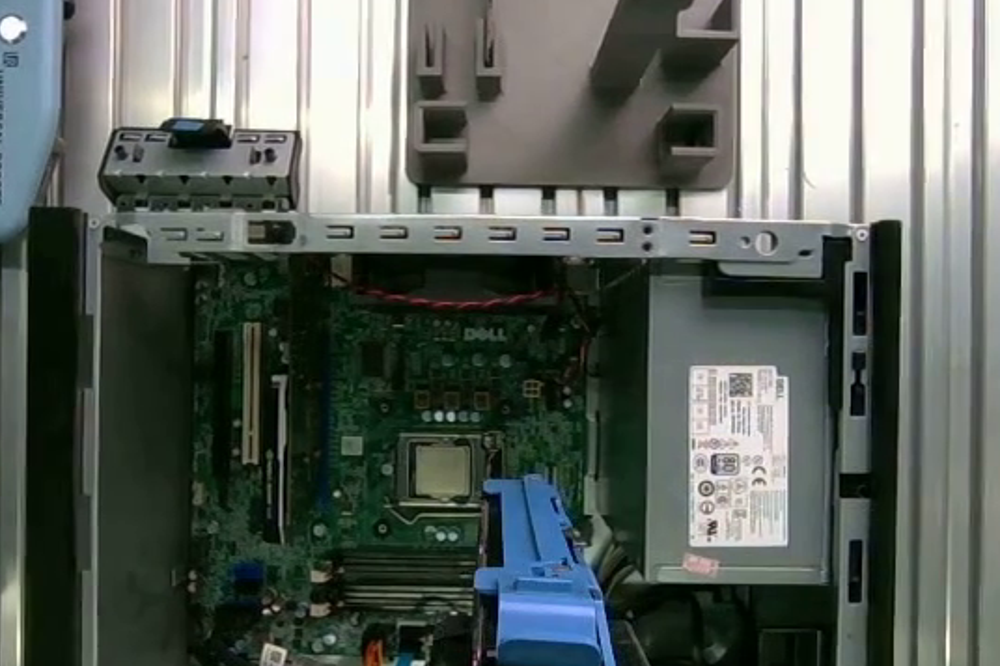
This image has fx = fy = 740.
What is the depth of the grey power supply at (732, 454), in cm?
31.6
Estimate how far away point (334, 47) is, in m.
0.47
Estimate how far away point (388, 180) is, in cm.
47.1
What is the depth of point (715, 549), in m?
0.31
